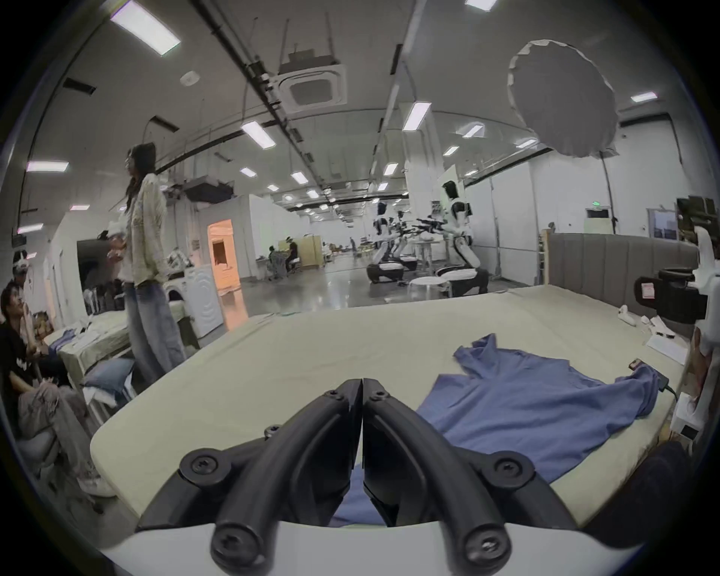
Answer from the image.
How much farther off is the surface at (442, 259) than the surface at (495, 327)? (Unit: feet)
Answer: It's 16.3 feet farther away.
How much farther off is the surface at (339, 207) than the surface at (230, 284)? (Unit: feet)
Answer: It's 4.5 feet farther away.
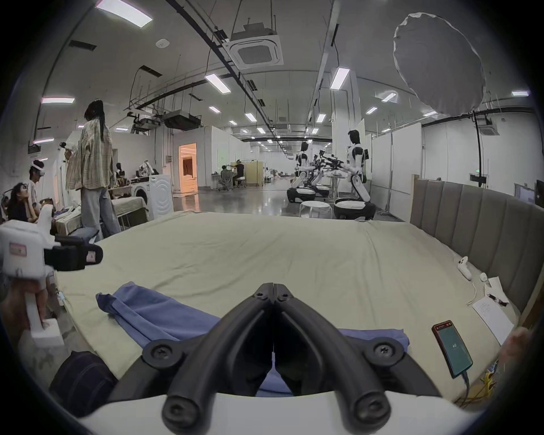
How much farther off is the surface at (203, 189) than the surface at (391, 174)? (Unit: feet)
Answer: It's 15.2 feet farther away.
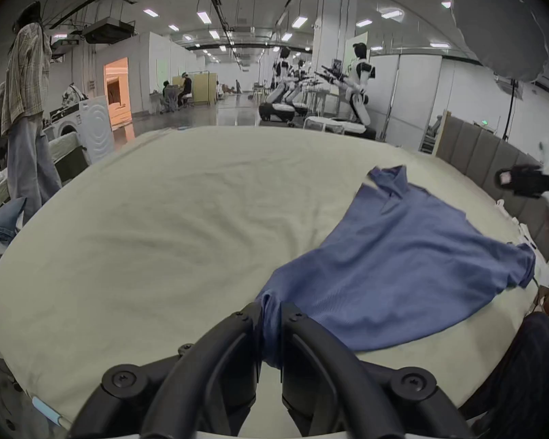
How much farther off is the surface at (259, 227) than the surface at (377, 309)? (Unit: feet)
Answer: It's 0.4 feet farther away.
